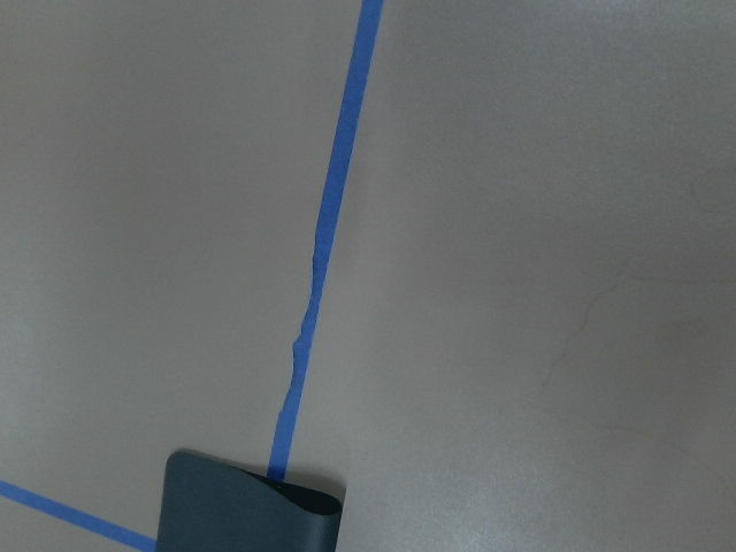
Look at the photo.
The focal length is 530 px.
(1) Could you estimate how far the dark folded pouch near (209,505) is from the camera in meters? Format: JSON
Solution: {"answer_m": 0.290}
